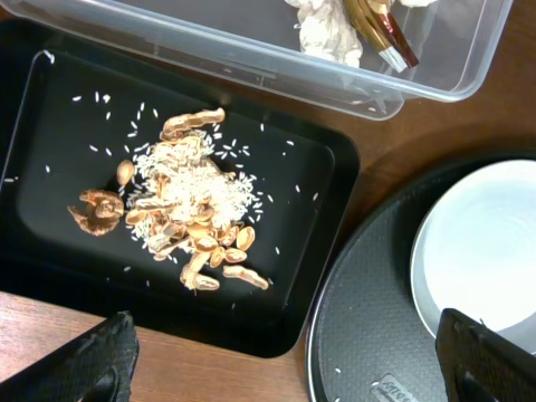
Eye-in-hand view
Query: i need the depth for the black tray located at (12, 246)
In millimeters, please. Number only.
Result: 291
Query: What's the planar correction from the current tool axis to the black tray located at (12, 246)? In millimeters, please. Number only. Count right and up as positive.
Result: -224, -88
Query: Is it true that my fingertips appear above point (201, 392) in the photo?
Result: yes
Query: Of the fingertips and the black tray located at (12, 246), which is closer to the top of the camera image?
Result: the black tray located at (12, 246)
